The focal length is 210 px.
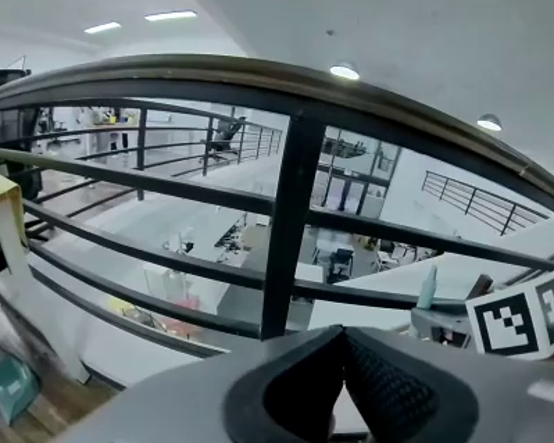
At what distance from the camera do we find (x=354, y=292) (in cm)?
44.8

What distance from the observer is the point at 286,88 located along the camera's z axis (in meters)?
0.290

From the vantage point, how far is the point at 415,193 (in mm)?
5824

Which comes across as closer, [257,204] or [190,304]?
[257,204]

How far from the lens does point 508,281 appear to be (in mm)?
1745

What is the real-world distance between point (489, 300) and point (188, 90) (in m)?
0.493

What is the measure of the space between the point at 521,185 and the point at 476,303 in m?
0.383

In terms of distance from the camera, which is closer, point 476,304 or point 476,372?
point 476,372

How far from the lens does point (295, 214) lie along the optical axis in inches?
14.80

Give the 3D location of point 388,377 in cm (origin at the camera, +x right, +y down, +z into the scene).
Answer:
(4.0, 6.2, 6.3)

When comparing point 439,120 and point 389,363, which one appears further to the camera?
point 439,120

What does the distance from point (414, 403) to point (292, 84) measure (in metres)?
0.362

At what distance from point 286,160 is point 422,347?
0.322m

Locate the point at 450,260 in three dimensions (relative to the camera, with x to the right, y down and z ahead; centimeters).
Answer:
(216.5, 51.2, 204.8)

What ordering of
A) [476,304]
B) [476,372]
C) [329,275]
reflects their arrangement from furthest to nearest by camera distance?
[329,275] → [476,304] → [476,372]

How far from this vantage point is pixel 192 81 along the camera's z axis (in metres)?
0.320

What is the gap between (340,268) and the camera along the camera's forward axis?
5178 millimetres

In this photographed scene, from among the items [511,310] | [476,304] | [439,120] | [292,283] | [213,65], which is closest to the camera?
[511,310]

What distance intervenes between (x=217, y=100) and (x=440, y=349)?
1.324 ft

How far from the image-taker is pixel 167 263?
48.9cm

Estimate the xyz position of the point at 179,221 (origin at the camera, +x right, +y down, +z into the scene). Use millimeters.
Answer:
(-1145, -1, 2499)

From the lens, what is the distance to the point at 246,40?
285.5 cm

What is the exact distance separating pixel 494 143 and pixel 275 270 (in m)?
0.499
